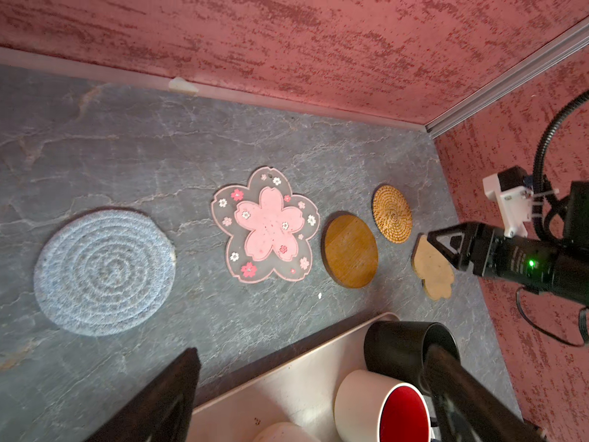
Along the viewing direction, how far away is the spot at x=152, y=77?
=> Approximately 33.5 cm.
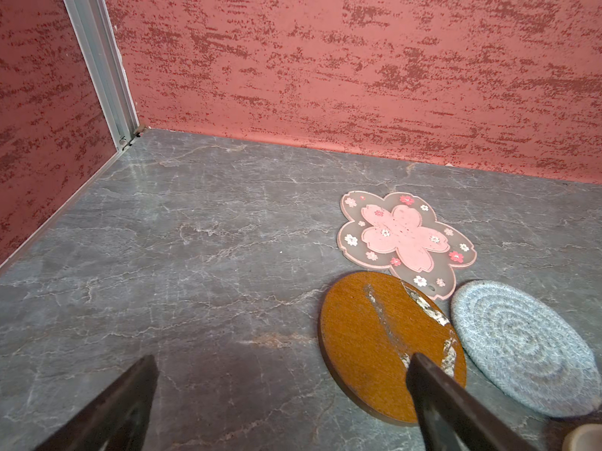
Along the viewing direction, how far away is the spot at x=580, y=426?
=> Approximately 19.2 cm.
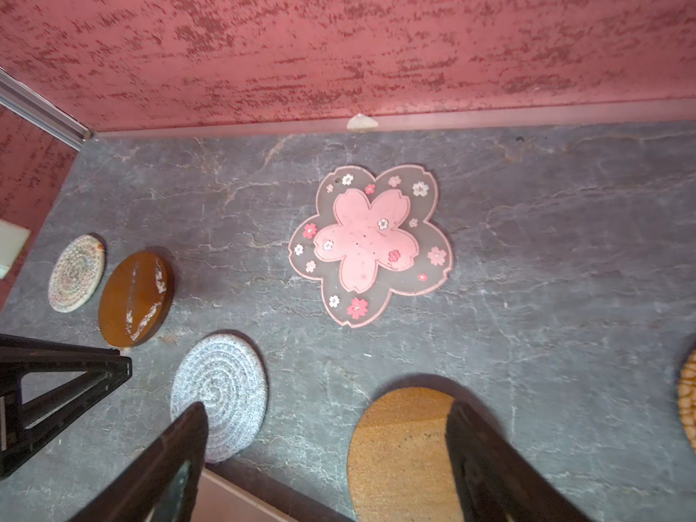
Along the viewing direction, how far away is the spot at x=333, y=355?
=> Approximately 25.9 cm.
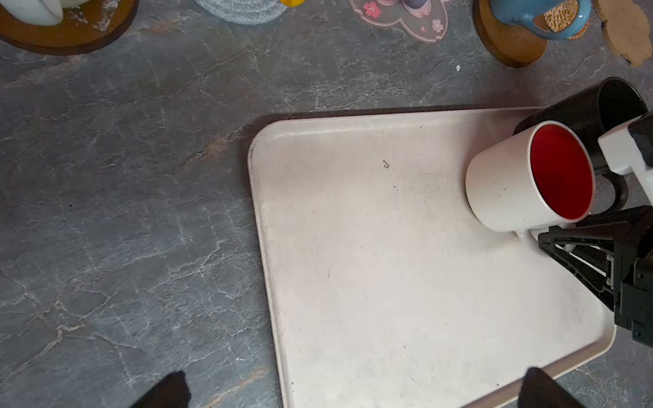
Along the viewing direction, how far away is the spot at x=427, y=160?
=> Approximately 33.5 cm.
